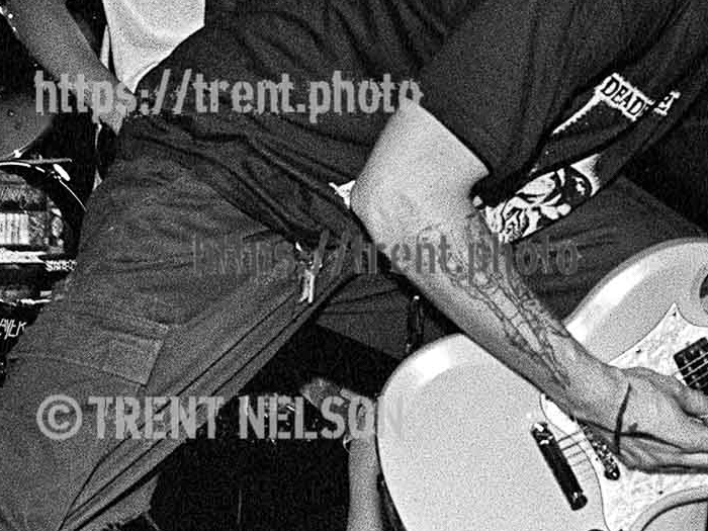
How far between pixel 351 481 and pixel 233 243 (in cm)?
169

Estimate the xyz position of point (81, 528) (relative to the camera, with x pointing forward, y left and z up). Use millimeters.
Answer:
(2054, 376, -362)

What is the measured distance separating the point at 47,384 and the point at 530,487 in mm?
903

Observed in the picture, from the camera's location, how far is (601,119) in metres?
2.32

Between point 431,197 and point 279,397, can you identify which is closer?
point 431,197

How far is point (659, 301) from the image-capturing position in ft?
8.41

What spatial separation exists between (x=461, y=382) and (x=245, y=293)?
1.73 feet

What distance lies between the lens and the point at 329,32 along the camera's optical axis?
2.19 m

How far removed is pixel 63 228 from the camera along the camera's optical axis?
5.19 m

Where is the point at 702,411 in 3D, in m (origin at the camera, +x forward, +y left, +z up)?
(2.32, -0.53, -0.22)

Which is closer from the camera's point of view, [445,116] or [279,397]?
[445,116]

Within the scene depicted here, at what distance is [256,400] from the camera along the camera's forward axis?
470 cm

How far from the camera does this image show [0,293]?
203 inches

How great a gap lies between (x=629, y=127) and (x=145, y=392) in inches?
35.0

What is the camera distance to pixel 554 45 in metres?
1.97

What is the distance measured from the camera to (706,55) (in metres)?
2.41

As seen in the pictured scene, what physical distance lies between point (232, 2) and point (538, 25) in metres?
1.87

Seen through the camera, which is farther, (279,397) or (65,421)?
(279,397)

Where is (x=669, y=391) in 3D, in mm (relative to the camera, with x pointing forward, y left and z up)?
(2292, -477, -192)

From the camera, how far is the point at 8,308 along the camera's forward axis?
5162mm

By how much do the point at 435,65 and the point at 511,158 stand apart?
159mm
